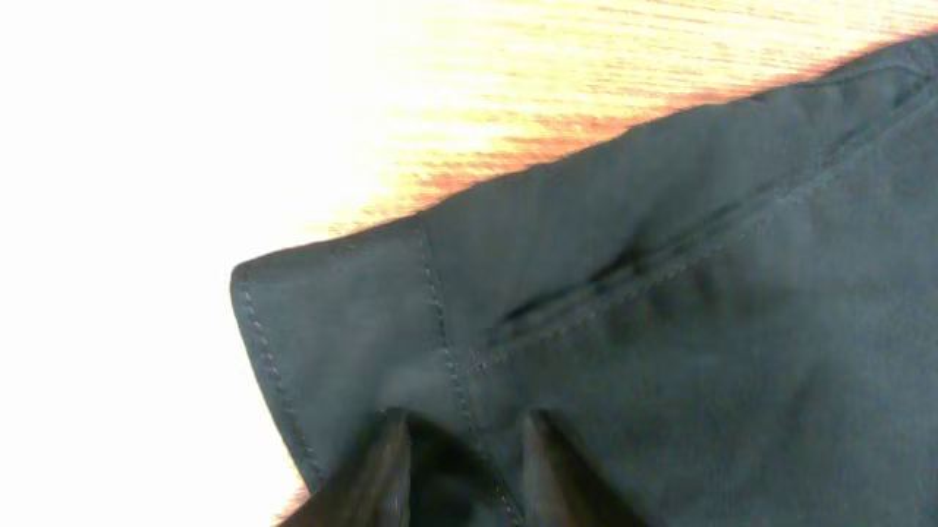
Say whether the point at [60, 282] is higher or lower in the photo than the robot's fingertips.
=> Higher
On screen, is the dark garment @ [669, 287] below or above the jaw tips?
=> Above
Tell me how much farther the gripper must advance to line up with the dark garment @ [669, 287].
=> 3 cm
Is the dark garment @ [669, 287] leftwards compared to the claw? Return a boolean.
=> False
